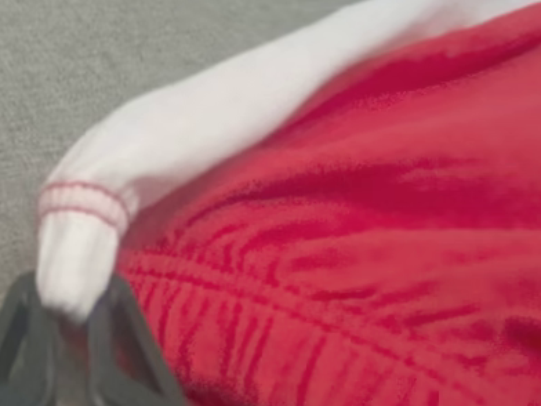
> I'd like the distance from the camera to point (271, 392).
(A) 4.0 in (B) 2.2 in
A
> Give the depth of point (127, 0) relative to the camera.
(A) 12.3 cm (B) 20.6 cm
B
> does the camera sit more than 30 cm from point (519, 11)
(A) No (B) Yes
A
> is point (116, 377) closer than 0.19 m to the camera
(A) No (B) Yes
B
